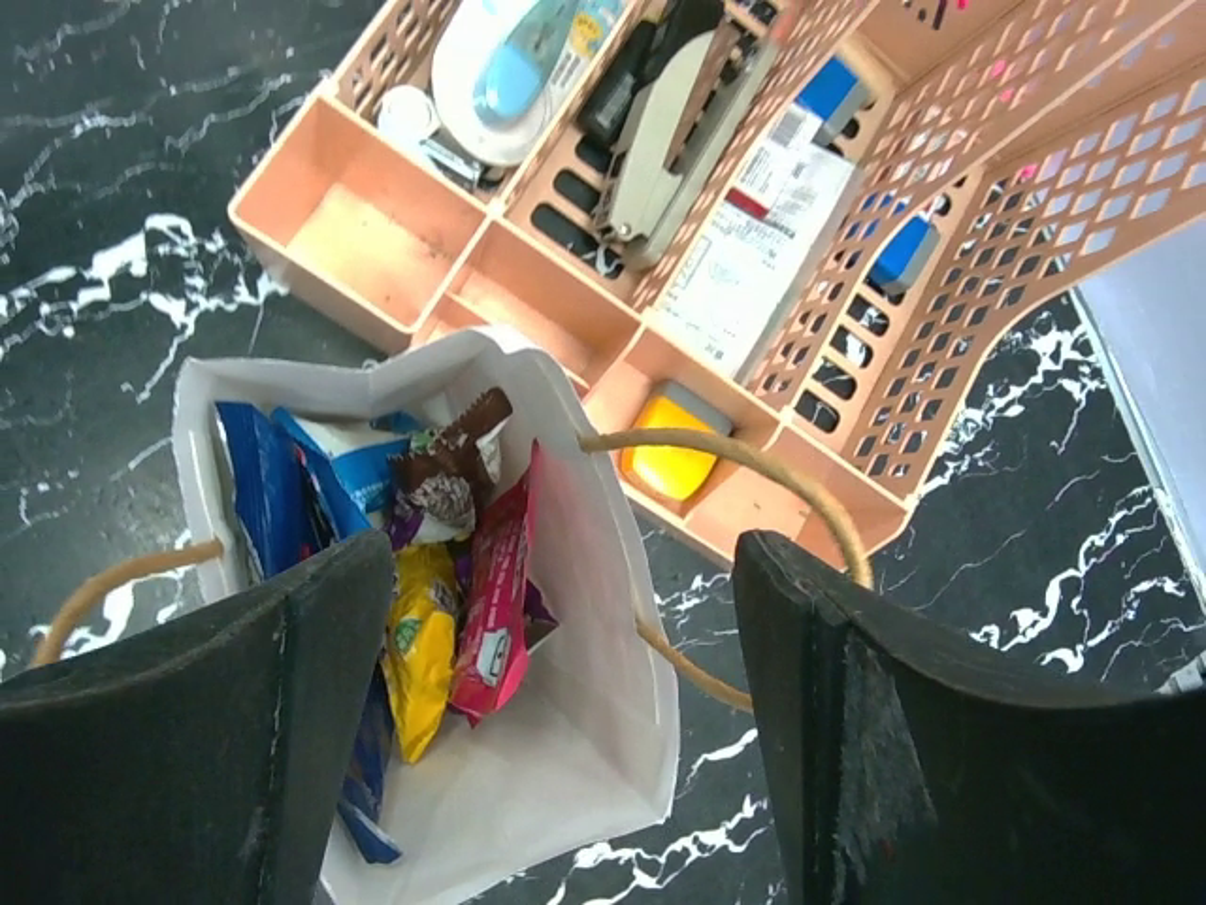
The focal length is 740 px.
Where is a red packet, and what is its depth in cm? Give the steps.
Location: (492, 660)
Opposite edges: (484, 715), (515, 485)
Size in the image = sqrt((515 - 484)**2 + (715 - 485)**2) = 232 px
Real size ~ 8.6 cm
Depth = focal length * real size / size in the image = 740 * 8.6 / 232 = 27.4 cm
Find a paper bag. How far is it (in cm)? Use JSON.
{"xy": [571, 768], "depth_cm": 24.4}
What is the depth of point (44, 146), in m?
0.34
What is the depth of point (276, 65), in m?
0.37
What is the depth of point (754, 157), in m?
0.41
